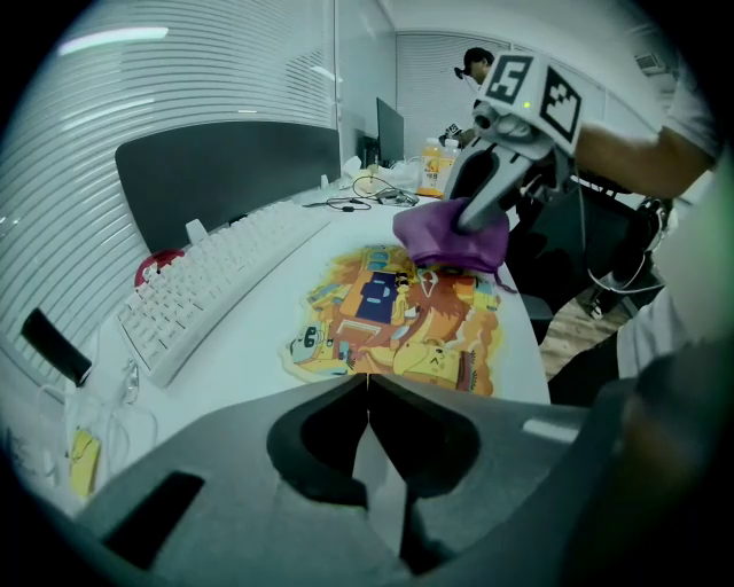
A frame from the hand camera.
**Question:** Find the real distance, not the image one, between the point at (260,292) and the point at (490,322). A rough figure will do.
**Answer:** approx. 0.24 meters

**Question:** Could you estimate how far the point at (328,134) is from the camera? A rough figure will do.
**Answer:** approx. 0.57 meters

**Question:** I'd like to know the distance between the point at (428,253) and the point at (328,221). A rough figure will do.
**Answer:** approx. 0.24 meters

